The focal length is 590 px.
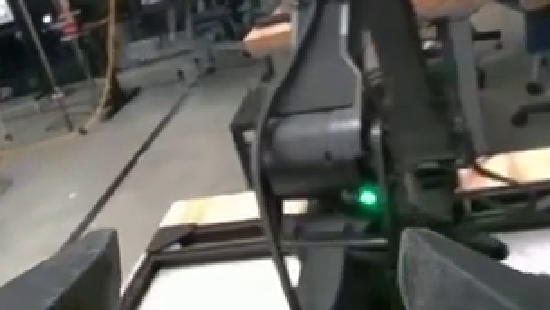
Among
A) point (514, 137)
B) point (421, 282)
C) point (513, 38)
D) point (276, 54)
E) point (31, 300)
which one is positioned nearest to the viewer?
point (31, 300)

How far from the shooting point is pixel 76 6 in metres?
4.348

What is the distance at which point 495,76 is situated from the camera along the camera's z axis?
11.069ft

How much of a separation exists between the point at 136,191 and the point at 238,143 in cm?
111.7

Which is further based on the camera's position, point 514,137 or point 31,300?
point 514,137

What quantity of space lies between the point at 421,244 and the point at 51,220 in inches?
133.15

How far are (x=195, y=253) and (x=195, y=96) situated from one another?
159.05 inches

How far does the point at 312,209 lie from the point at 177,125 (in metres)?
3.916

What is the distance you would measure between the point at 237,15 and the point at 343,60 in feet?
15.756

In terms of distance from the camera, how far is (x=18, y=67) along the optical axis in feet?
15.799

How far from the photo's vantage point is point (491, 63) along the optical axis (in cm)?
356.0

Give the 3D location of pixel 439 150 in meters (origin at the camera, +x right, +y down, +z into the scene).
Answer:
(0.158, -0.004, 0.591)

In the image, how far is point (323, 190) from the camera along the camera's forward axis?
13.52 inches

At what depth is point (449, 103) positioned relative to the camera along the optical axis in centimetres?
59.9

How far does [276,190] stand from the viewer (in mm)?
348

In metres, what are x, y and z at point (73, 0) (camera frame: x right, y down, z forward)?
(-1.555, -1.187, 4.338)

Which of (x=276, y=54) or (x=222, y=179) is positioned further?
(x=222, y=179)

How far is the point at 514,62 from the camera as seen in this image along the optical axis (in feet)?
11.420

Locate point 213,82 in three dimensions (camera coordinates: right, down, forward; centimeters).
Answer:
(-53.9, -62.8, 501.3)

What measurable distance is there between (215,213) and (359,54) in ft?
1.816

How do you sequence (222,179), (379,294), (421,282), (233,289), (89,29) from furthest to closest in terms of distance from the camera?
1. (89,29)
2. (222,179)
3. (233,289)
4. (379,294)
5. (421,282)

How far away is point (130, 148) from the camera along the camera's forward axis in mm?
3988

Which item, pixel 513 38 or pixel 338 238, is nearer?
pixel 338 238
